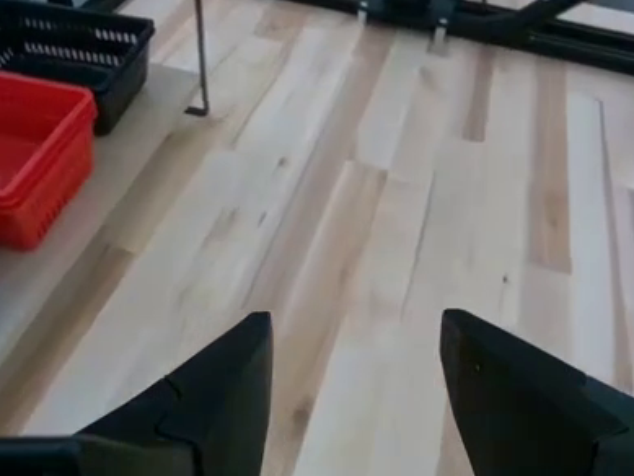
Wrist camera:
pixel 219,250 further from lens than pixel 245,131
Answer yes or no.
no

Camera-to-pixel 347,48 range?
680mm

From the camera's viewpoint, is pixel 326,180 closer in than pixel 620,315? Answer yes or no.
no

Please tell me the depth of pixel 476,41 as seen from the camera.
720mm

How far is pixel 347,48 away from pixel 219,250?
365mm

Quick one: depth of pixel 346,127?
572mm

